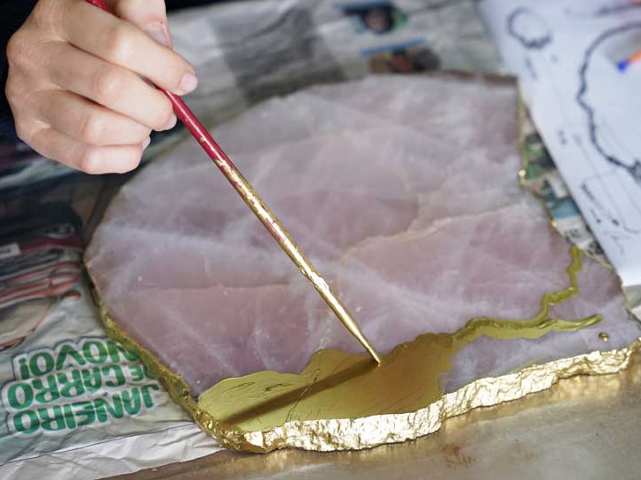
Between pixel (484, 116) and the paintbrush at (227, 166), which is further from where the shot was taken?
Answer:
pixel (484, 116)
Kindly provide the distance between the pink agate slab at (360, 230) and the paintbrush at (227, 166).
Answer:
10.3 cm
For this image, determine the depth of pixel (617, 105).
Answer:
64.2 cm
